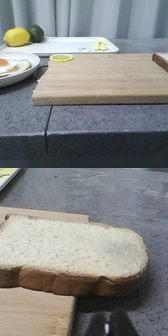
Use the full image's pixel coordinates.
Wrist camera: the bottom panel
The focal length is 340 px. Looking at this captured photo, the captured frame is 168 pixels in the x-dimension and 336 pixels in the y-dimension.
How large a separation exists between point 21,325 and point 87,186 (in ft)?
1.269

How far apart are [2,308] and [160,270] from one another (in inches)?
6.30

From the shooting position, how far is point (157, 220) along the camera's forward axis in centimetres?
45.4

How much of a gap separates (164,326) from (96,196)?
0.313 m

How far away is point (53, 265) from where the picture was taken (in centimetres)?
26.1

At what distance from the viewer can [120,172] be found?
2.264ft

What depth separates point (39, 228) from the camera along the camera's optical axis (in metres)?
0.322

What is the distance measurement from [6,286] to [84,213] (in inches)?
8.82

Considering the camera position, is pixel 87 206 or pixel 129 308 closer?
pixel 129 308

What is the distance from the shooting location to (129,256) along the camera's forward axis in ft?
0.934

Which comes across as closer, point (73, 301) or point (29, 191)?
point (73, 301)

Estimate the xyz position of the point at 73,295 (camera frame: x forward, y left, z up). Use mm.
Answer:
(255, 8, -32)

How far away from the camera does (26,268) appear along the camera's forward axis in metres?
0.255

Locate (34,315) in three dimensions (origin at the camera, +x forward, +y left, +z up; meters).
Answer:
(0.232, 0.033, -0.043)

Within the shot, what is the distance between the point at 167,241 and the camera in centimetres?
39.3

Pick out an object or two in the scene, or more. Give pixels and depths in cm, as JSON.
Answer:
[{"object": "bread", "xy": [60, 254], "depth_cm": 27.8}]

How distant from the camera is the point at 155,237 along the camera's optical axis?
39.9 centimetres
